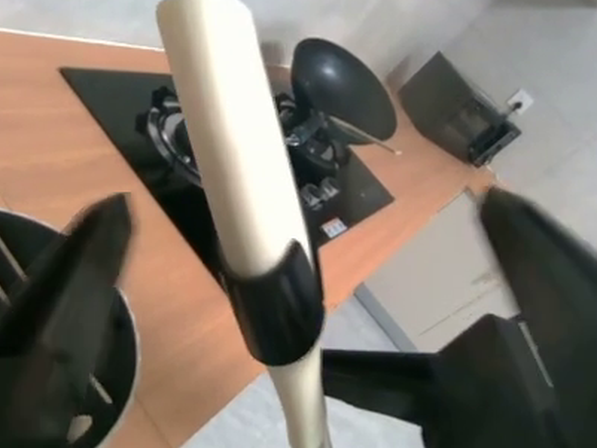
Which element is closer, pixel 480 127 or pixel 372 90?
pixel 372 90

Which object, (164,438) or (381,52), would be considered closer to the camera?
(164,438)

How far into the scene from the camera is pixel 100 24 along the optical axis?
0.703 metres

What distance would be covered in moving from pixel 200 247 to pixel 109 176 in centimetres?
13.9

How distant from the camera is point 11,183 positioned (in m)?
0.462

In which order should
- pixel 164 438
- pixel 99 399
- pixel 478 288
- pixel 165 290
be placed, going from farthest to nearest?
pixel 478 288, pixel 165 290, pixel 164 438, pixel 99 399

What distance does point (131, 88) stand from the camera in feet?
2.334

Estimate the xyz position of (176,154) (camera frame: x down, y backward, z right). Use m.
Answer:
(-0.096, -0.655, -0.168)

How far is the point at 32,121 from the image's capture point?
536 mm

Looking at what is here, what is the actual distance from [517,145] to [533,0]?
47.1 centimetres

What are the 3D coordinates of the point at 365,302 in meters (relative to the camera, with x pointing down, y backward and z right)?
(0.341, -2.106, 0.284)

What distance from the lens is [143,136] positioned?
2.165 ft

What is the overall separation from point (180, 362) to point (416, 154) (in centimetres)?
108.0

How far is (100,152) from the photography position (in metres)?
0.583

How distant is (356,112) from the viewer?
991 millimetres

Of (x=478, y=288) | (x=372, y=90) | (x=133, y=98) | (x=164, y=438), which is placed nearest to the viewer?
(x=164, y=438)

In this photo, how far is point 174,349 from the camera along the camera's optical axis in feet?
1.554

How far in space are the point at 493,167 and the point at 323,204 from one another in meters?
1.166

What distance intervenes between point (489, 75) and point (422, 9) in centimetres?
49.1

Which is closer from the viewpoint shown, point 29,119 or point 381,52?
point 29,119

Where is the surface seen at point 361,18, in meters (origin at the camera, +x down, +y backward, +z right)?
(-0.493, -1.172, 0.148)

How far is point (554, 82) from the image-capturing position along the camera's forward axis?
1.651 meters

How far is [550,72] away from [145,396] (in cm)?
170.2
